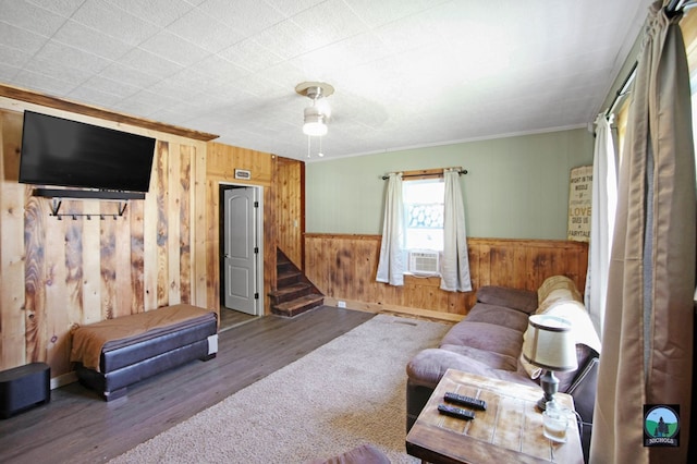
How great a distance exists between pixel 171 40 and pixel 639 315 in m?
2.57

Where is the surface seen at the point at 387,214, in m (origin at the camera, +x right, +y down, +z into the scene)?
(0.59, -0.28, 4.96)

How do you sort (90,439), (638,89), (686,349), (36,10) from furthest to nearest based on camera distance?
(90,439) → (36,10) → (638,89) → (686,349)

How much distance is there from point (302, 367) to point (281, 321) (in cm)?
164

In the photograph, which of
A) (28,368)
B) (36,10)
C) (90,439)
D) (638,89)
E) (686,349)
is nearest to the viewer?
(686,349)

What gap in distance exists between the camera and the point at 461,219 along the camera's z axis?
172 inches

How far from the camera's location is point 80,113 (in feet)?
9.78

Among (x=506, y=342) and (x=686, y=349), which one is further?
(x=506, y=342)

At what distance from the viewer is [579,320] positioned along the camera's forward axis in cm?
209

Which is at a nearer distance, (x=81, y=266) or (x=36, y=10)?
(x=36, y=10)

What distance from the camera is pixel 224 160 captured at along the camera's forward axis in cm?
452

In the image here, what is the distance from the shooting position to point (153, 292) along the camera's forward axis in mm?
3615

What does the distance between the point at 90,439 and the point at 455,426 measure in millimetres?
2414

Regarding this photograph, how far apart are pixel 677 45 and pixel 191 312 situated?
12.9 ft

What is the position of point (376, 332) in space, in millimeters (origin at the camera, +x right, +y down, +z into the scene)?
(361, 1308, 4191)

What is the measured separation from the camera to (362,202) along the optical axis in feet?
17.6

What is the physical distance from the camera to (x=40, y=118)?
255 centimetres

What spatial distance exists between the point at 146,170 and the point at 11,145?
3.17 feet

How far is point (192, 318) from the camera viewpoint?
10.8ft

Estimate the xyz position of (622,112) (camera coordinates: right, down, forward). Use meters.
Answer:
(1.97, -0.86, 2.33)

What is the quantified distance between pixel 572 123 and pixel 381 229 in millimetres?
2791

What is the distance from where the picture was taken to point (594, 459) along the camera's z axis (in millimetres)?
1243
